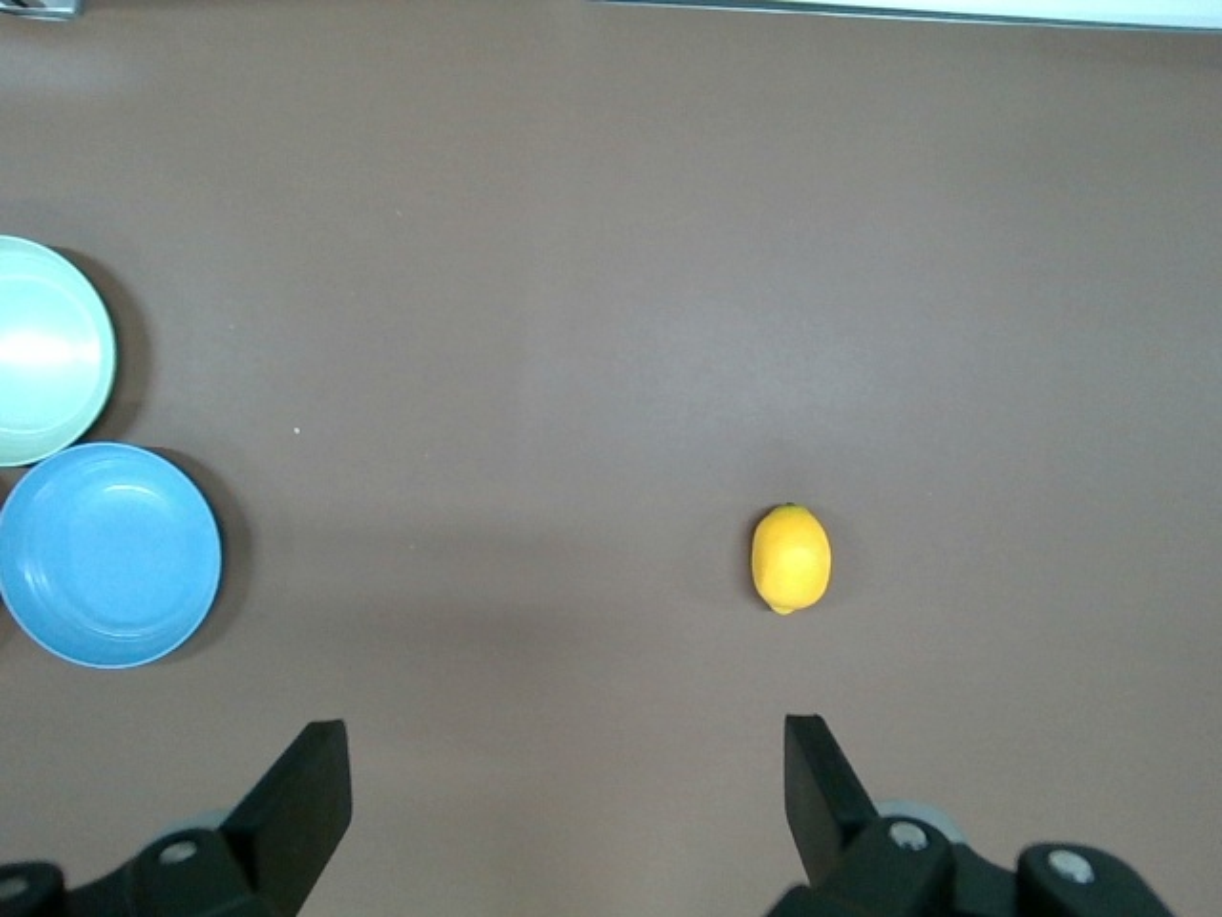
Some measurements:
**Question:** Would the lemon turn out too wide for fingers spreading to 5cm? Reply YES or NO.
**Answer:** YES

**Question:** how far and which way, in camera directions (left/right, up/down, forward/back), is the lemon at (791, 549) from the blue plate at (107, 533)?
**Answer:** right 59.2cm, down 0.7cm, back 4.5cm

